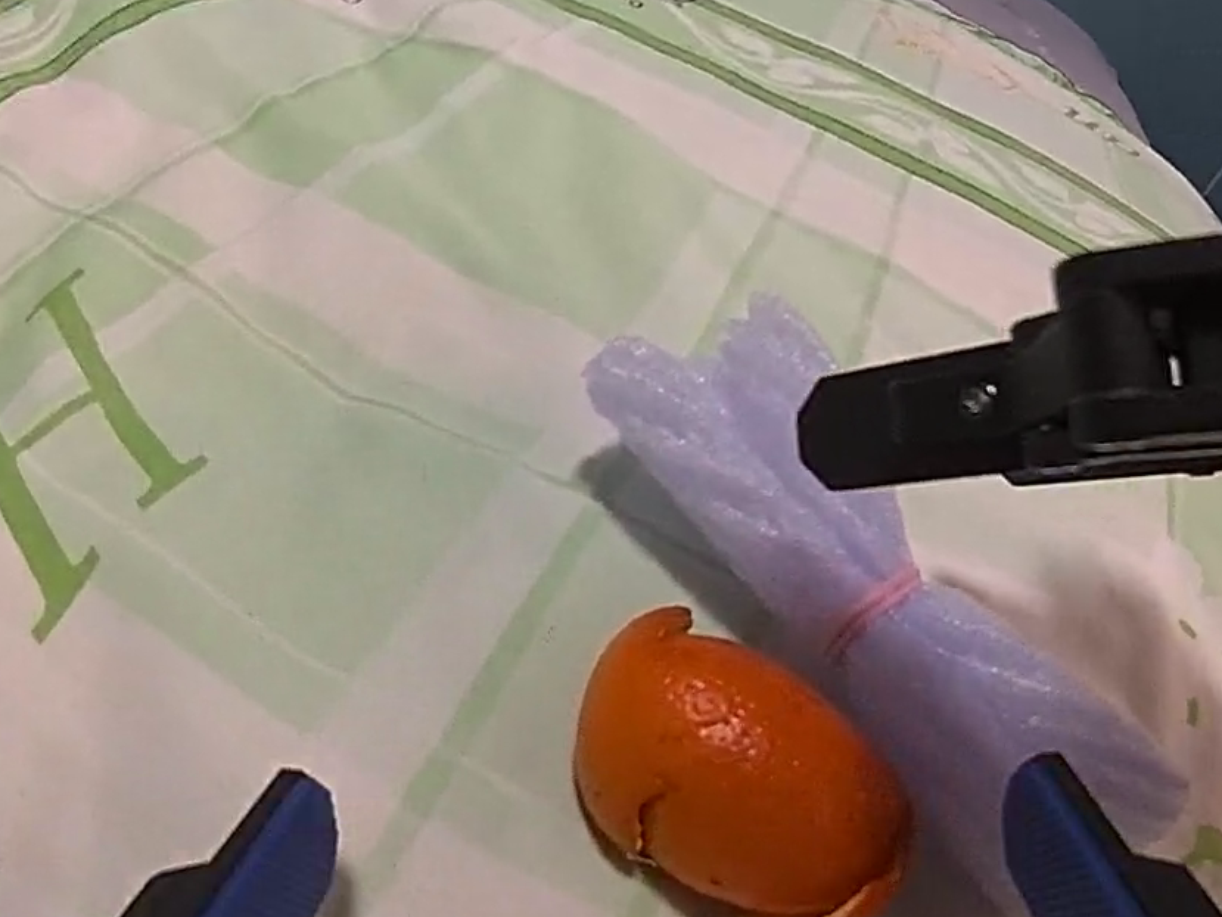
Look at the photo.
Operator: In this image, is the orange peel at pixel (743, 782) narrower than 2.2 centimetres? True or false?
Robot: False.
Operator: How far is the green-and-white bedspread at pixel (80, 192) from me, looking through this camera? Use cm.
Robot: 20.7 centimetres.
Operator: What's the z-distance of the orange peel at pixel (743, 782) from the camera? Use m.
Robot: 0.138 metres.
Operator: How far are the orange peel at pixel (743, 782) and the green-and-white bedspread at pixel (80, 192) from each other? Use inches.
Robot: 9.3 inches.
